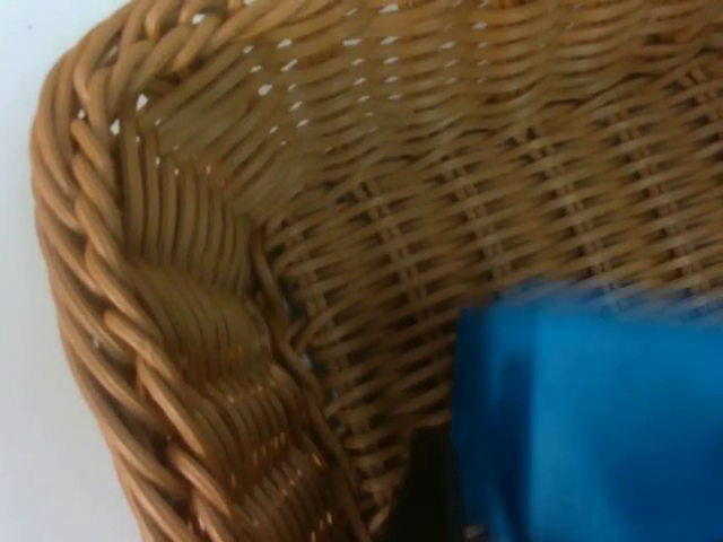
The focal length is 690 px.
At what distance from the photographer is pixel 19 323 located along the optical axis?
174 mm

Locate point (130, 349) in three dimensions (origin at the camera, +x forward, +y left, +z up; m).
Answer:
(0.112, 0.038, -0.011)

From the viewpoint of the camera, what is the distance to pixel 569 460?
0.377ft

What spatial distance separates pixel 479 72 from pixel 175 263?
85mm

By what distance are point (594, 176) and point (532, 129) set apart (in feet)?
0.067

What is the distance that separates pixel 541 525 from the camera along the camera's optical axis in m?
0.115

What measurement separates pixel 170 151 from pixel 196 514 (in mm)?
68

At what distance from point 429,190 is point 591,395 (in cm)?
7.8

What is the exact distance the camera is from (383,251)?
174 mm

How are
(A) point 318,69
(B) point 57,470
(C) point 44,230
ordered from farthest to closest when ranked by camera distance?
(B) point 57,470 > (A) point 318,69 > (C) point 44,230

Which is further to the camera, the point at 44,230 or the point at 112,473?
the point at 112,473

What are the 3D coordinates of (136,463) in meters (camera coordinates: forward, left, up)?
(0.111, 0.037, -0.029)

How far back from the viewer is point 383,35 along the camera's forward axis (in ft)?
0.470

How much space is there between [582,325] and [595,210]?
0.241 ft

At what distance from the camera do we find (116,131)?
12.2 cm

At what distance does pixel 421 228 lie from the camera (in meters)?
0.176

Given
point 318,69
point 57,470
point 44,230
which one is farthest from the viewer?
point 57,470

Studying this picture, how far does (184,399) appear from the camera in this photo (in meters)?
0.115

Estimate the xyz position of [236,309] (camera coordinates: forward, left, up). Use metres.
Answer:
(0.153, 0.029, -0.006)

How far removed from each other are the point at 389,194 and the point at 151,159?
65mm

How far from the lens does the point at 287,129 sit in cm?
15.6

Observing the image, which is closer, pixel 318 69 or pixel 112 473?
pixel 318 69

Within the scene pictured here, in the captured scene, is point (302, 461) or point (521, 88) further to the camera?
point (521, 88)
